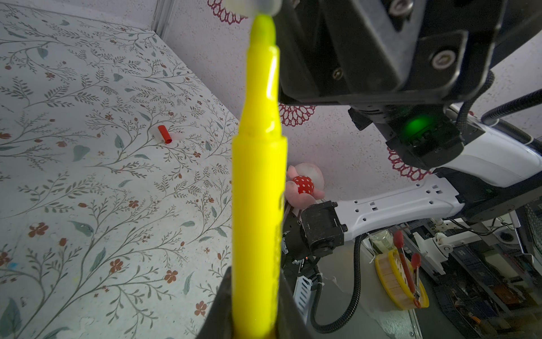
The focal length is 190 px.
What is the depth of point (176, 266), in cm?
29.8
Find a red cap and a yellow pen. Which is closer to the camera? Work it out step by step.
Red cap: pixel (164, 134), depth ~ 41.4 cm
Yellow pen: pixel (260, 176), depth ~ 4.9 cm
Depths: 4.9 < 41.4
Closer: yellow pen
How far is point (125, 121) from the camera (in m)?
0.391
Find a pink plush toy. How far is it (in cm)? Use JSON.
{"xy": [303, 185], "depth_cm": 55.7}
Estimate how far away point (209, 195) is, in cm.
41.4
